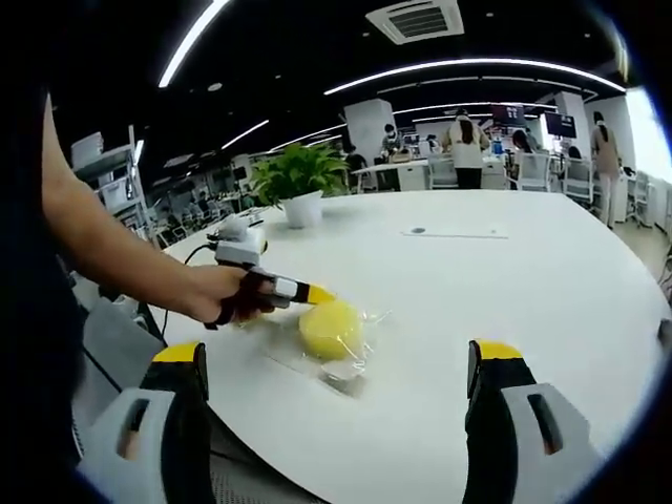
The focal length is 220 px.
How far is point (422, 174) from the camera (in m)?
2.836
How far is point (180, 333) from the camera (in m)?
0.350
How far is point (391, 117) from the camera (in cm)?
478.9
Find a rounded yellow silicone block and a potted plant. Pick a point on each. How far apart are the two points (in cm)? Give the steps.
Rounded yellow silicone block: pixel (330, 328), depth ≈ 25.9 cm
Potted plant: pixel (292, 181), depth ≈ 74.9 cm
Gap in the image plane ≈ 36.7 cm
Depth gap = 74.9 - 25.9 = 49.0 cm
Total distance = √(gap in the image plane² + depth gap²) = √(36.7² + 49.0²) = 61.2 cm
